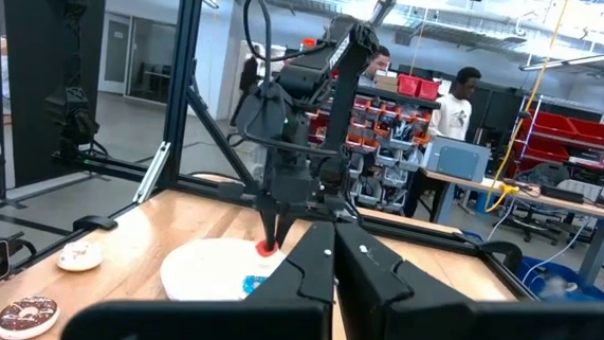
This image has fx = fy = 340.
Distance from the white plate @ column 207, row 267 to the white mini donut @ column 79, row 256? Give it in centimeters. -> Approximately 16.1 cm.
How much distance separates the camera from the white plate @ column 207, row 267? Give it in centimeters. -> Approximately 48.2 cm.
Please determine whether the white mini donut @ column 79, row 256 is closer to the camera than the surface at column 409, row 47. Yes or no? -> Yes.
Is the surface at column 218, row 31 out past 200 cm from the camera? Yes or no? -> Yes.
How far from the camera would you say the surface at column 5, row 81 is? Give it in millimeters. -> Approximately 2168 mm.
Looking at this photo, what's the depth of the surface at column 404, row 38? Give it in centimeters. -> Approximately 464.2 cm.
